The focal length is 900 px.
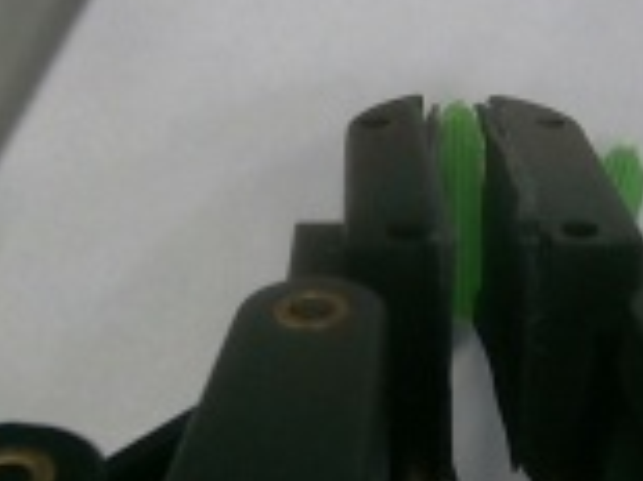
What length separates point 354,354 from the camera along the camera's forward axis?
74mm

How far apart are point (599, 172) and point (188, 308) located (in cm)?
5.1

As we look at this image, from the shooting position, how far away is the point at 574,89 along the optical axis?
113mm

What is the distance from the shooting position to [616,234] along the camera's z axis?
0.269 ft

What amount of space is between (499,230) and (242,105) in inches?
1.49

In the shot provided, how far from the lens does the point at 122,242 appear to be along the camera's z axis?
0.364 ft

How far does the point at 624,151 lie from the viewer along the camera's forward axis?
0.364 ft

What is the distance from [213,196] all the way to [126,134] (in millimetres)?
13

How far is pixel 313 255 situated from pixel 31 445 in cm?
3.6

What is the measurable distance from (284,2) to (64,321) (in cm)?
4.8

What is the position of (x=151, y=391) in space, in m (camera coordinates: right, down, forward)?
(-0.020, 0.018, 0.109)

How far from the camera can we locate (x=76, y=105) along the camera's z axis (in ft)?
0.371

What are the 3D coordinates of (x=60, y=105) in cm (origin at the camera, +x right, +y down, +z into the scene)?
(-3.1, -1.6, 11.3)

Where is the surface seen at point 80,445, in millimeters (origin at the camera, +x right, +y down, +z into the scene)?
(-18, 15, 68)

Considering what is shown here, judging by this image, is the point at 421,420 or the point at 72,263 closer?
the point at 421,420

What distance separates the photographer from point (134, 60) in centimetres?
11.4

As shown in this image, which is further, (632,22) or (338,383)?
(632,22)

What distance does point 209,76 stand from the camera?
114 millimetres

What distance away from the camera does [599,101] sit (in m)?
0.113

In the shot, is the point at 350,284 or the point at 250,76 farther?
the point at 250,76

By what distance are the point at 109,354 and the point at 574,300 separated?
0.056m
